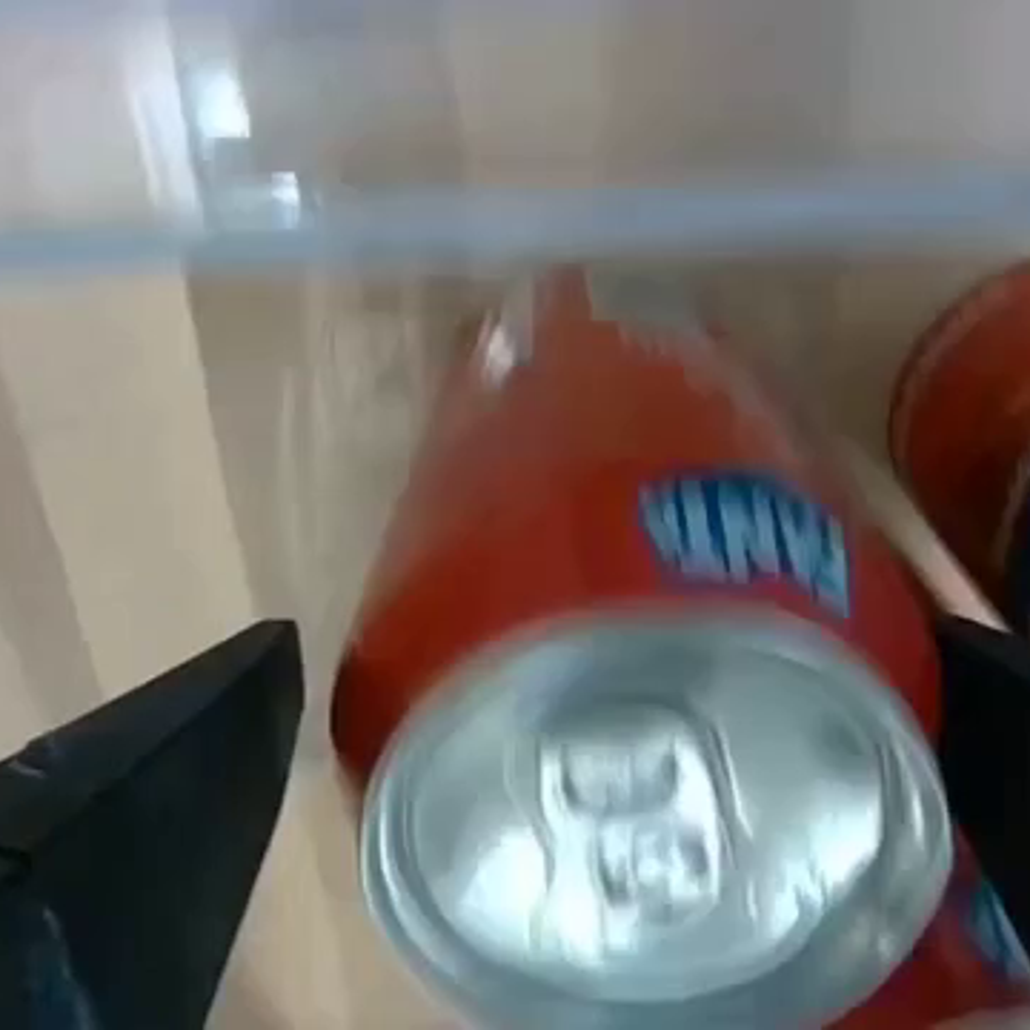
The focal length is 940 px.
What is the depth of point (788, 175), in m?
0.176
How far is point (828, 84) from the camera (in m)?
0.169
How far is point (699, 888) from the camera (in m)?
0.090
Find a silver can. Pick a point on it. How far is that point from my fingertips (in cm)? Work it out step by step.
Where the fingertips would meet: pixel (630, 672), depth ≈ 10.9 cm
Silver can: pixel (656, 839), depth ≈ 8.8 cm
Forward = object depth - fingertip depth = 8.8 - 10.9 = -2.1 cm
Right of the fingertips ≈ 0.1 cm
Down from the fingertips ≈ 1.2 cm
Total distance = √(forward² + right² + down²) = √((-2.1)² + 0.1² + 1.2²) = 2.4 cm
